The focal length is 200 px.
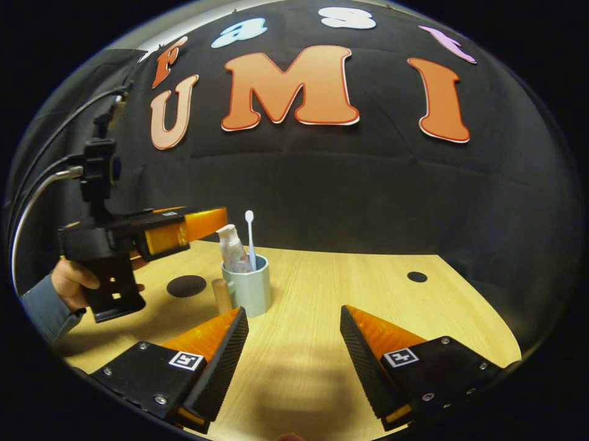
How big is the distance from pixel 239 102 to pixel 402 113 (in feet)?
1.375

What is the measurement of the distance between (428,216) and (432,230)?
0.051 meters

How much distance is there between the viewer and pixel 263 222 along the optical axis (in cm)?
55.4

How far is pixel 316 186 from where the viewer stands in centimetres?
48.3

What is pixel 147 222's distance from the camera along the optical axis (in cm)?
14.4

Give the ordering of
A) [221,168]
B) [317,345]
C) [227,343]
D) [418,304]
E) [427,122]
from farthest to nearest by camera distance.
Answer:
[221,168] → [427,122] → [418,304] → [317,345] → [227,343]

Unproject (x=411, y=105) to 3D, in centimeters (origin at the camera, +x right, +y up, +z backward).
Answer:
(28.9, 32.3, -33.6)

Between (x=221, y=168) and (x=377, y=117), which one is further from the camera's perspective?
(x=221, y=168)

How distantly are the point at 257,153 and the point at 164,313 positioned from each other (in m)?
0.463

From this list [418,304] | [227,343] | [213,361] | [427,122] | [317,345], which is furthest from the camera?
[427,122]

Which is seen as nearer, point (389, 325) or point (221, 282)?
point (389, 325)

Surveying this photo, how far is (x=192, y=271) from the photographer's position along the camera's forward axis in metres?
0.407

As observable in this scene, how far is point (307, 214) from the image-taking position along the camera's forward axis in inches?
20.40

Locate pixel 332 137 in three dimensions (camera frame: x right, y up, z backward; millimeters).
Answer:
(91, 224, -423)

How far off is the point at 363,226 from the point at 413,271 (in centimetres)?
19.0

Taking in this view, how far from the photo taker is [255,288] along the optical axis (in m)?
0.271

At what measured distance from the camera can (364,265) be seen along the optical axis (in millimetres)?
453

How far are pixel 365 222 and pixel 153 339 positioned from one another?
1.777ft

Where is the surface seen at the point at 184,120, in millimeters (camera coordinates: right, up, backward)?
(-353, 371, -485)

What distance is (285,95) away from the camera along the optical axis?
1.307 ft

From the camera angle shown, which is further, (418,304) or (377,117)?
(377,117)

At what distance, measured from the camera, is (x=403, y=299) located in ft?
0.989

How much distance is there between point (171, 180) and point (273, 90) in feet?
1.539
